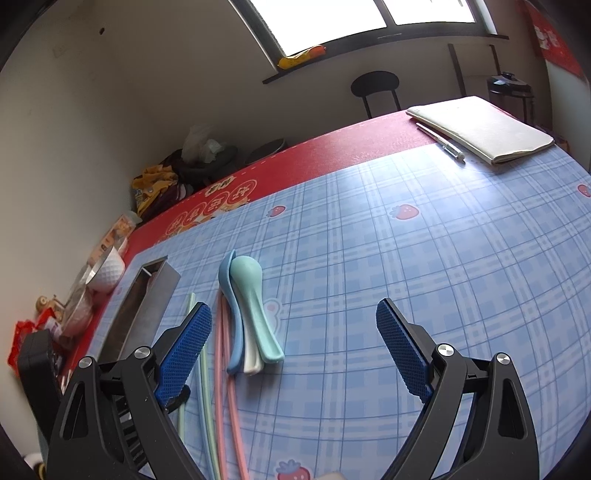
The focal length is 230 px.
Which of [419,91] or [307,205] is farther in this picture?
[419,91]

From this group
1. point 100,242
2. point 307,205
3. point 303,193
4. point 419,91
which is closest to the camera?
point 307,205

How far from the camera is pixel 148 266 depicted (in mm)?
342

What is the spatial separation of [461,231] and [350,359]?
14.5cm

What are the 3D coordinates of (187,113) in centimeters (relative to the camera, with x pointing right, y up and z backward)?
(-61.6, 78.1, -109.0)

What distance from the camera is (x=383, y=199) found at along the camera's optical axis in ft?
0.790

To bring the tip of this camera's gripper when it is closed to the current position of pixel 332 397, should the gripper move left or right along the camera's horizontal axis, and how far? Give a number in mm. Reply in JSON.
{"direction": "right", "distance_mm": 27}

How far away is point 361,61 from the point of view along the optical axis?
32.23 inches

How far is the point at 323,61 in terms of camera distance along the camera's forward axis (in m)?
0.848

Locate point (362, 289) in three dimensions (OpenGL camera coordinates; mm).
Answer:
(59, -36, -179)

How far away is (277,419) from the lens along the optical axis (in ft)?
0.427

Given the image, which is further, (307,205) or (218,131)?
(218,131)

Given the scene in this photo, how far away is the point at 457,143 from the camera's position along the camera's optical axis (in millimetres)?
241

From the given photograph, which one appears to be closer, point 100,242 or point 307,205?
point 307,205

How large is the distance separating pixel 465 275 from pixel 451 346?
10.1 centimetres

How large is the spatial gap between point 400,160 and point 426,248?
166 millimetres

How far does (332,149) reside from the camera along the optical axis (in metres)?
0.401

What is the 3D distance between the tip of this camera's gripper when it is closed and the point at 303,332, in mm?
59

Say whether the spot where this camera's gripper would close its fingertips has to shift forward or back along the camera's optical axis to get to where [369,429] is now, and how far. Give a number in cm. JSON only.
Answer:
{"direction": "back", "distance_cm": 2.8}

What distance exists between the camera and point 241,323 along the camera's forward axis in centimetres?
19.6

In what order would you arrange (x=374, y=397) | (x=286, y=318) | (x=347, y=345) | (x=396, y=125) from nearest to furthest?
1. (x=374, y=397)
2. (x=347, y=345)
3. (x=286, y=318)
4. (x=396, y=125)

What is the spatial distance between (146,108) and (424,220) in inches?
63.62

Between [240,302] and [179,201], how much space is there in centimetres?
85.6

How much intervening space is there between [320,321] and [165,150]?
4.991 feet

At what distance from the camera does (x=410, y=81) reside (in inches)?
32.64

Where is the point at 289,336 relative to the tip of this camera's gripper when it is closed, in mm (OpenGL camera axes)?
(-3, -39, -51)

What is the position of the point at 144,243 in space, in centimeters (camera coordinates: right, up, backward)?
(-43.7, 0.6, -58.0)
